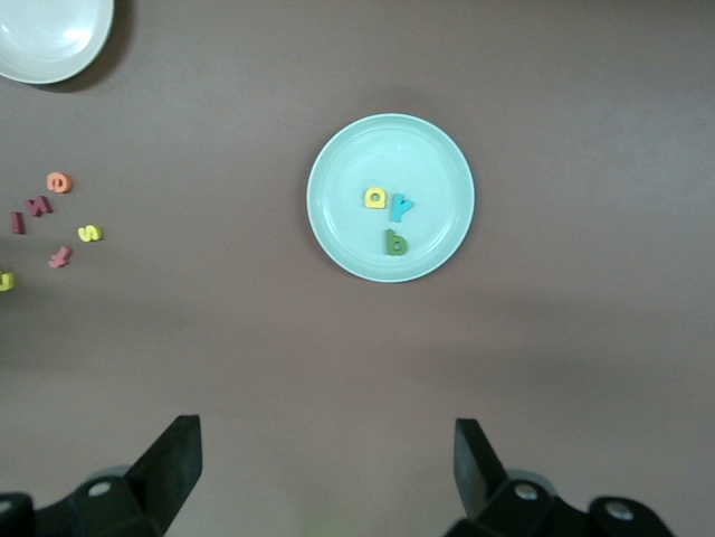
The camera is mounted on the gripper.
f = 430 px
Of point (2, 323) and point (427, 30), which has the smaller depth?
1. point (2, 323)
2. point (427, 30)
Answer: 2.
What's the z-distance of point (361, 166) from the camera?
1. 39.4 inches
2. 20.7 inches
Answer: 2.
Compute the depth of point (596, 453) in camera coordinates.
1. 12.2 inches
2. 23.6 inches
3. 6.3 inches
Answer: 2.
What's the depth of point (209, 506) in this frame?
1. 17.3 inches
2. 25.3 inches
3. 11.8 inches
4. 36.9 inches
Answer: 2.
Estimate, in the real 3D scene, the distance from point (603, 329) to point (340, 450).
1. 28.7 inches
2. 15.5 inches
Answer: 2.
